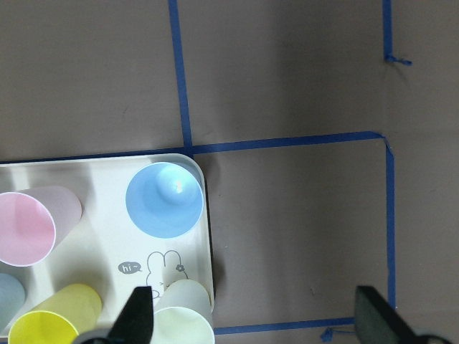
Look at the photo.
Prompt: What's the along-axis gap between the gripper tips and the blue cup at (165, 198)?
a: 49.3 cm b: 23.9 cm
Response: b

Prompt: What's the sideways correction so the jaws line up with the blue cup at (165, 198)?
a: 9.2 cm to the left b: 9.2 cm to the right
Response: a

